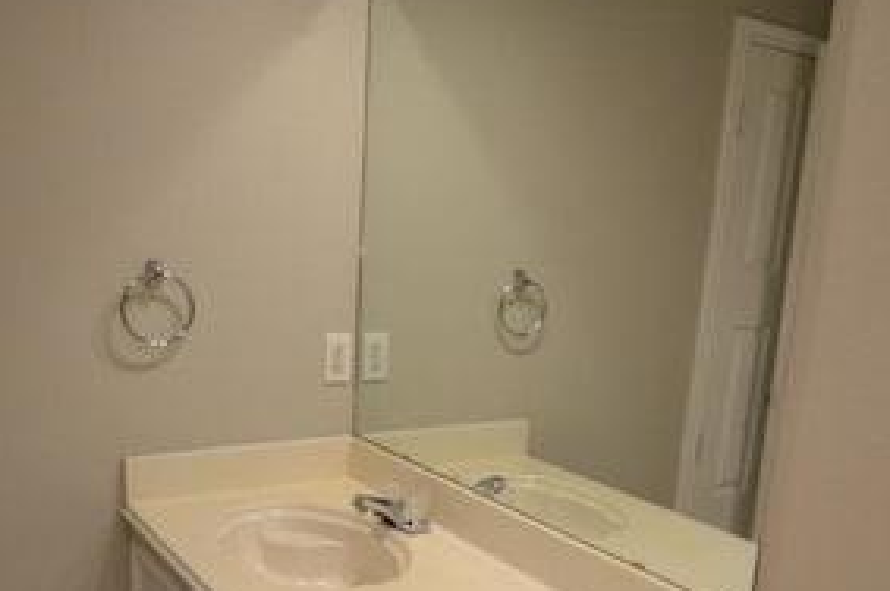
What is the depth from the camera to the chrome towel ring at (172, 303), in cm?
172.9
